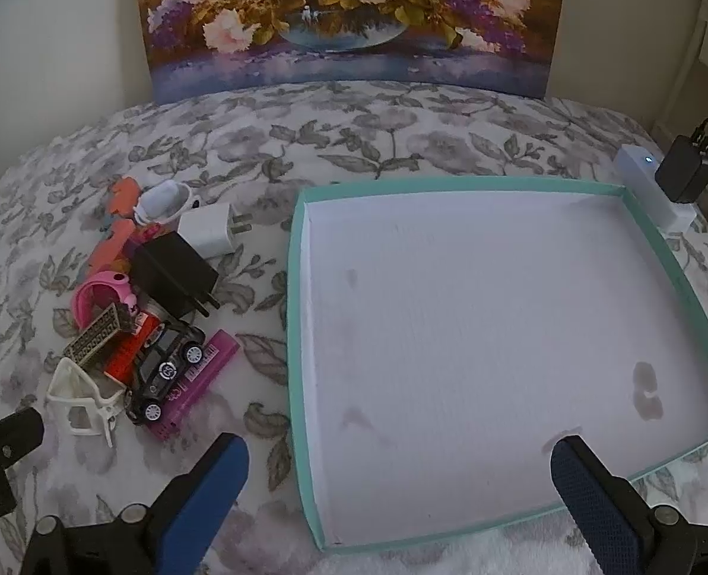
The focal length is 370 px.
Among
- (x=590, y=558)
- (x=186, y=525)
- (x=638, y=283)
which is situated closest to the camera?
(x=186, y=525)

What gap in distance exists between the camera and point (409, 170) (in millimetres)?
314

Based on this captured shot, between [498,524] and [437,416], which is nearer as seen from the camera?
[498,524]

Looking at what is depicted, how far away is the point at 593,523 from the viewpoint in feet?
0.197

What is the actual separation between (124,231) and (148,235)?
0.053m

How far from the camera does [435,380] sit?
0.199 m

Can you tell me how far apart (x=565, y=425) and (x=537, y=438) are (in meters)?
0.021

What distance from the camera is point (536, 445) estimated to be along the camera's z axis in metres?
0.170

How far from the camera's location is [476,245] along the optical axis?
25.5 centimetres

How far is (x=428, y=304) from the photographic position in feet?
0.749

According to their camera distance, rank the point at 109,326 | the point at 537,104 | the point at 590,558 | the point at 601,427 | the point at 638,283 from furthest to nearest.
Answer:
the point at 537,104, the point at 638,283, the point at 109,326, the point at 601,427, the point at 590,558

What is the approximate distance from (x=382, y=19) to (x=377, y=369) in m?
0.433

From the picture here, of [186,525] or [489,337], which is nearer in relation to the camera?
[186,525]

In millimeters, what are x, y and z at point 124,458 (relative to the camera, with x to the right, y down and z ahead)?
(-152, 102, 181)

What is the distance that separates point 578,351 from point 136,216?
36.3 cm

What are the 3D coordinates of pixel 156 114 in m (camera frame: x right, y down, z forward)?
(-0.310, -0.274, 0.461)

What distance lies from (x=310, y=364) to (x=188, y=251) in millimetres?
118

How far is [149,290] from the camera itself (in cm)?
21.8

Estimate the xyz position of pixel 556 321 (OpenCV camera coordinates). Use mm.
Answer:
(134, 21, 214)

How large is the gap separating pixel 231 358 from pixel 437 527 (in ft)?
0.514

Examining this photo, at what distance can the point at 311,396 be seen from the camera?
0.198 metres

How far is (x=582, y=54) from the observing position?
398 millimetres

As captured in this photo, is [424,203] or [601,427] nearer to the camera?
[601,427]
